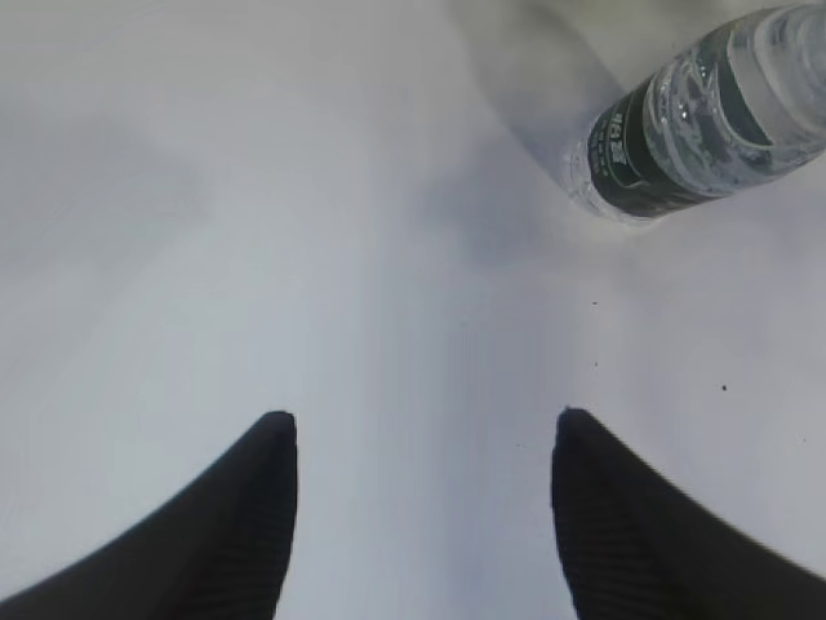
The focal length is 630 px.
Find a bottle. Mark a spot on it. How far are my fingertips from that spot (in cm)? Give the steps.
Where the fingertips would meet: pixel (425, 456), depth ~ 12.0 cm
Bottle: pixel (729, 116), depth ~ 21.7 cm
Forward = object depth - fingertip depth = 21.7 - 12.0 = 9.7 cm
Right of the fingertips ~ 10.5 cm
Down from the fingertips ~ -9.0 cm
Total distance = sqrt(forward**2 + right**2 + down**2) = sqrt(9.7**2 + 10.5**2 + (-9.0)**2) = 16.9 cm
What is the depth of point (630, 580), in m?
0.08
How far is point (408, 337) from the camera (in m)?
0.32
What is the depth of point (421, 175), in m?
0.33
